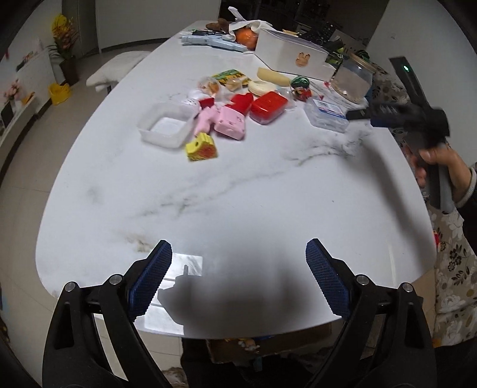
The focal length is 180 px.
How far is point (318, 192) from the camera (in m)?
0.240
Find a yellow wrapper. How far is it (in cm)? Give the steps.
Location: (202, 147)
Edge pixels: (198, 134), (202, 160)
Span in the image = sqrt((202 - 198)^2 + (160 - 134)^2) = 26 px
Physical span: about 3.3 cm
Depth = focal length * physical span / span in the image = 180 * 3.3 / 26 = 22.8 cm
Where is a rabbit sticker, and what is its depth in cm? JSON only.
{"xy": [303, 61], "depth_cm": 40.2}
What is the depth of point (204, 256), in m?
0.174
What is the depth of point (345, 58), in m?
0.452
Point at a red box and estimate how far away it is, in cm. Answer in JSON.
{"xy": [268, 106], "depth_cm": 26.7}
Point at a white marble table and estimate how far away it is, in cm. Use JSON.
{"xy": [208, 203], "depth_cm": 20.2}
